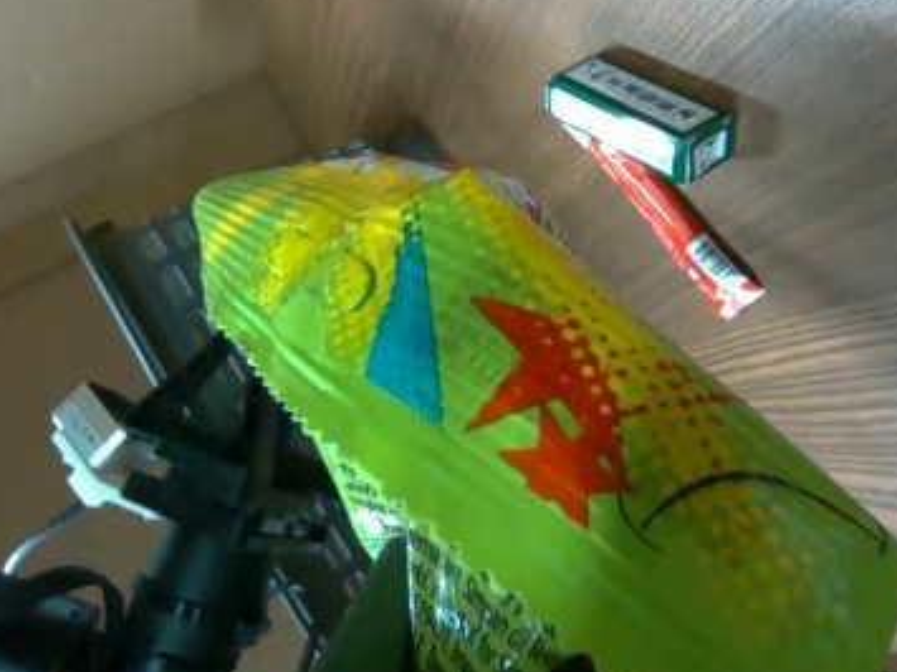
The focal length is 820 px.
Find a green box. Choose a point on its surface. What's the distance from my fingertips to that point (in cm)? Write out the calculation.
Where the fingertips would meet: pixel (460, 574), depth ≈ 9.5 cm
Green box: pixel (607, 102), depth ≈ 39.5 cm
Forward = object depth - fingertip depth = 39.5 - 9.5 = 30.0 cm
Right of the fingertips ≈ 7.0 cm
Down from the fingertips ≈ -11.7 cm
Distance = sqrt(forward^2 + right^2 + down^2) = sqrt(30.0^2 + 7.0^2 + (-11.7)^2) = 33.0 cm
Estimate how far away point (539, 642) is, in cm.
6.7
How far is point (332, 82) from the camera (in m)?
0.808
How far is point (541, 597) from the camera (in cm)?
7.3
